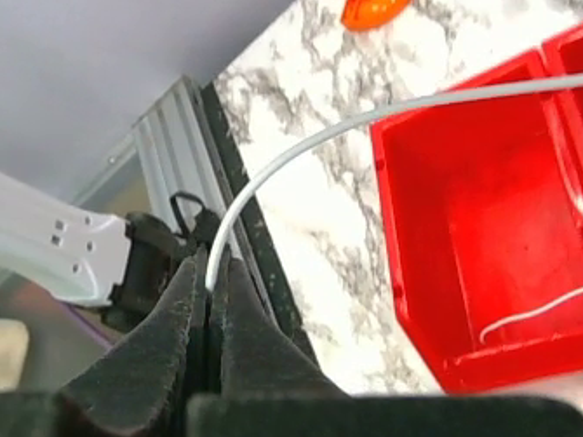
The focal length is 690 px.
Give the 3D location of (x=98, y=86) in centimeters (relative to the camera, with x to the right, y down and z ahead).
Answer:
(-21.7, -14.9, 74.9)

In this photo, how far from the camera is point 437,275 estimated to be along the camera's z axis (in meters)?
0.457

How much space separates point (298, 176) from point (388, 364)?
195mm

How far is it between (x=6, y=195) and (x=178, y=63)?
1.259 ft

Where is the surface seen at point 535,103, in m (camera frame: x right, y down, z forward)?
(0.156, -0.074, 0.445)

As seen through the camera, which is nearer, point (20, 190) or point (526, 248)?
point (20, 190)

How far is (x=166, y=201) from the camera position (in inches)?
28.45

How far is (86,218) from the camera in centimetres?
47.0

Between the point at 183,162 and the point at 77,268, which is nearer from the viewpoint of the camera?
the point at 77,268

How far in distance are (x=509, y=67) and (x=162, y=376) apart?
385mm

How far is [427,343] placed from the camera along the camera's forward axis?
16.41 inches

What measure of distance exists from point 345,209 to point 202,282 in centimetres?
44.6

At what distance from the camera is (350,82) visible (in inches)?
24.08

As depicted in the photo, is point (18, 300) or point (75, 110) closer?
point (75, 110)

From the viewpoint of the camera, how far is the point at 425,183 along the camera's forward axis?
0.489 m

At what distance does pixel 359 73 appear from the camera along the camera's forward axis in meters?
0.609

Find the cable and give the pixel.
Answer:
[338, 129]

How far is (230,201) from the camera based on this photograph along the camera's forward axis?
674 mm
